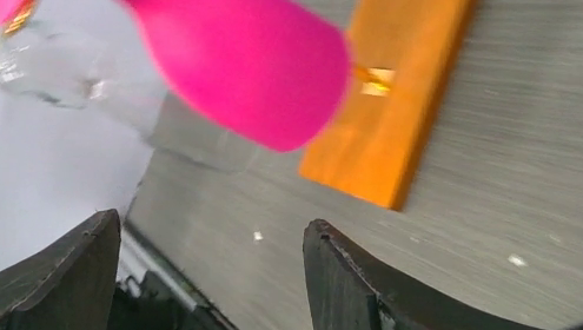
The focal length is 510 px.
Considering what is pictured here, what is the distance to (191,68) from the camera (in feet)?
0.795

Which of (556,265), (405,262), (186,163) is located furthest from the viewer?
(186,163)

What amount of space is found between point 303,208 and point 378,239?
3.99 inches

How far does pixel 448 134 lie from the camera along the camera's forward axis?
17.35 inches

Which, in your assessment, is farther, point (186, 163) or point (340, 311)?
point (186, 163)

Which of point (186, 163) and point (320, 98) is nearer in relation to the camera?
point (320, 98)

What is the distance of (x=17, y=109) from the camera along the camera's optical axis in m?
0.741

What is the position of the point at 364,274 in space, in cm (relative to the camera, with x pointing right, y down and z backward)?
(1.3, 2.0, -9.8)

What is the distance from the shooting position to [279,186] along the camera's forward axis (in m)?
0.572

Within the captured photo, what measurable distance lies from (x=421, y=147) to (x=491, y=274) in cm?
11.7

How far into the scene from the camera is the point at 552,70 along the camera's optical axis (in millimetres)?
393

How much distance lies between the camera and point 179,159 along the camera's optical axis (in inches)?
29.53

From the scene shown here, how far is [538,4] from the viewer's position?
0.414 meters

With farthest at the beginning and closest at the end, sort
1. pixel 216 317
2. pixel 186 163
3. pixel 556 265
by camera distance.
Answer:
pixel 186 163 > pixel 216 317 > pixel 556 265

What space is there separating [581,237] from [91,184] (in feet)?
2.391

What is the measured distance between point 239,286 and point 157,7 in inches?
15.97

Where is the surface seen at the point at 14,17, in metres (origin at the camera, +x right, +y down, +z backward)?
(-0.111, -0.060, -0.190)

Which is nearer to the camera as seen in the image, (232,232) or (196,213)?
(232,232)

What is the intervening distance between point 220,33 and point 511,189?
257 millimetres

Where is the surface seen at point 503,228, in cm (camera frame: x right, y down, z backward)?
(15.0, 4.5, -38.9)

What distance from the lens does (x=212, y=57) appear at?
0.241m

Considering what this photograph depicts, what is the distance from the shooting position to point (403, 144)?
0.447 m

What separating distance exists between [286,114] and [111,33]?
64.0 cm
